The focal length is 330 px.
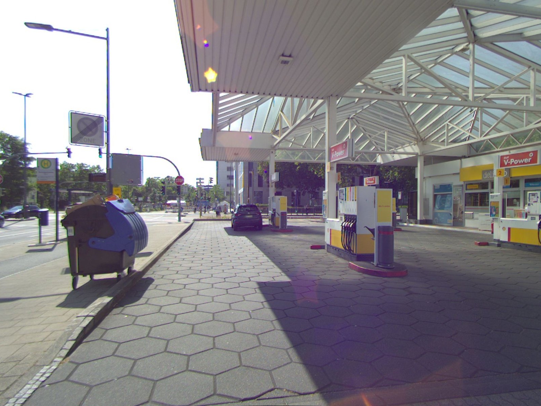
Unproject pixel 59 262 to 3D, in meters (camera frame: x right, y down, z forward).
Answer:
(-5.12, 1.37, 8.24)

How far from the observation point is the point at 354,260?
7847mm

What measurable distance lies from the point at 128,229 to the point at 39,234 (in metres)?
12.4

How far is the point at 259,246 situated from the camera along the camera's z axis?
10.6 meters

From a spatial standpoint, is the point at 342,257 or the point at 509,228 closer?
the point at 342,257

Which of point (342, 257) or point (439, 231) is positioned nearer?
point (342, 257)

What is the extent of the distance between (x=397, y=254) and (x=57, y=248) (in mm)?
10443

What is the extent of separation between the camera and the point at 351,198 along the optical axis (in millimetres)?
8729

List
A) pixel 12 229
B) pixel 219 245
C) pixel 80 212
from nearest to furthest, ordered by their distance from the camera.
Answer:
pixel 80 212
pixel 219 245
pixel 12 229

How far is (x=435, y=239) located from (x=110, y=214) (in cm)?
1167

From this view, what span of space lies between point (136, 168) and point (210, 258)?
5.85 metres

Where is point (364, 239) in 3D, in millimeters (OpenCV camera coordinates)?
(2444, 917, 8550)

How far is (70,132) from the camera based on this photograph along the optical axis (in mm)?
11065

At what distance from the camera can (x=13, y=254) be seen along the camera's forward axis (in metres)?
9.65

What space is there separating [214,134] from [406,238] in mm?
13021

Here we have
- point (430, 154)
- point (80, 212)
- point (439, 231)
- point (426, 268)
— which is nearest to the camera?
point (80, 212)

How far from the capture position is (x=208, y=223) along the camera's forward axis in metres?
22.9

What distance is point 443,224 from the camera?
20.7m

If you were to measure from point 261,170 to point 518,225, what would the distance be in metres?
62.5

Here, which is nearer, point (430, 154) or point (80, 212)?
point (80, 212)

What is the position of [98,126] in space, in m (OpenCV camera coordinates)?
(-5.87, -2.53, 11.64)

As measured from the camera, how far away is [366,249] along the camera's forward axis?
8587 millimetres

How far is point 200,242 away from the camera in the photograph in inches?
451
